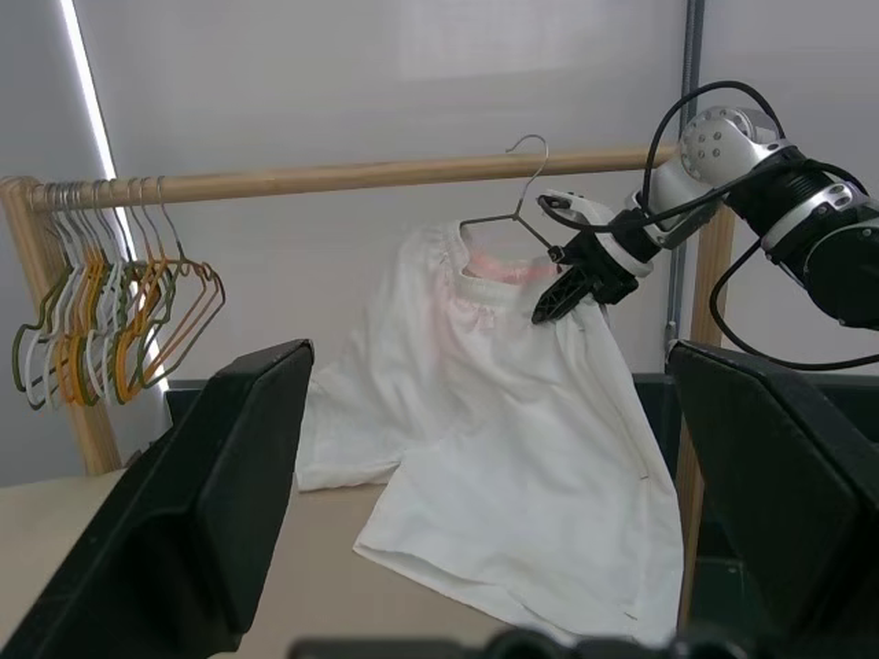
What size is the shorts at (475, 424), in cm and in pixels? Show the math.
Physical span ≈ 38.2 cm
Edge pixels: (341, 352), (680, 534)
Span in pixels = √((680 - 341)² + (534 - 352)²) = 385 px
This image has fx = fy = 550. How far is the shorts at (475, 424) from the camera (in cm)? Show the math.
Distance = focal length · physical span / span in pixels = 550 · 38.2 / 385 = 54.6 cm
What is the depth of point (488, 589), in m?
0.434
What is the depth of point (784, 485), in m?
0.071
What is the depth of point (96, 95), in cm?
96.2
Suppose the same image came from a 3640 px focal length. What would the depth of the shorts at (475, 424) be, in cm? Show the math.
Distance = focal length · physical span / span in pixels = 3640 · 38.2 / 385 = 361.2 cm
